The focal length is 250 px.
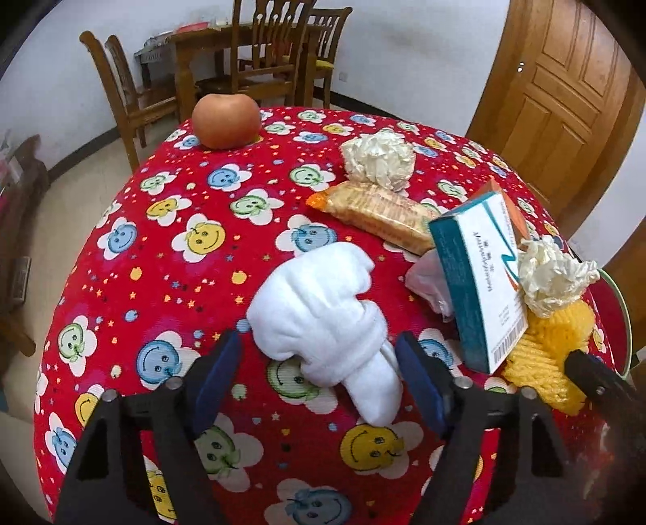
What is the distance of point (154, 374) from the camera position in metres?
0.098

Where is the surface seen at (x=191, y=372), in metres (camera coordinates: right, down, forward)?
(-0.046, 0.038, 0.075)

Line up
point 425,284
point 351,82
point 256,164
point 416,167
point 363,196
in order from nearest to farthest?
point 425,284
point 363,196
point 256,164
point 416,167
point 351,82

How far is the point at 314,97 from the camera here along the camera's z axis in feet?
6.246

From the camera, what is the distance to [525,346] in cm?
10.4

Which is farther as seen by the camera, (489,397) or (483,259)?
(483,259)

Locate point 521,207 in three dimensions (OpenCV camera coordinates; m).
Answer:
(0.262, -0.077, 0.238)

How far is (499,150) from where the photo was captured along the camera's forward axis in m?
1.270

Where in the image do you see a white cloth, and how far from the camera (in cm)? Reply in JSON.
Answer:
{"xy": [323, 315], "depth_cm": 9.3}

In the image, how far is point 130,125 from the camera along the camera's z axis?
2.376 ft

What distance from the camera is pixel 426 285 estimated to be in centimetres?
12.7

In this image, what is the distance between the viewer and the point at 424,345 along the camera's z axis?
0.414ft

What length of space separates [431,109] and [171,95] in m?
1.692

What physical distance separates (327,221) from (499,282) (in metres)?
0.117

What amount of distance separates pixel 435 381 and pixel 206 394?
0.078 metres

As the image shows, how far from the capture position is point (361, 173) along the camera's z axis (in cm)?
17.7

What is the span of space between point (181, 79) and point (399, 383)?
1.155 meters

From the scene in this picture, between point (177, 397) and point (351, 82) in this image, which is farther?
point (351, 82)
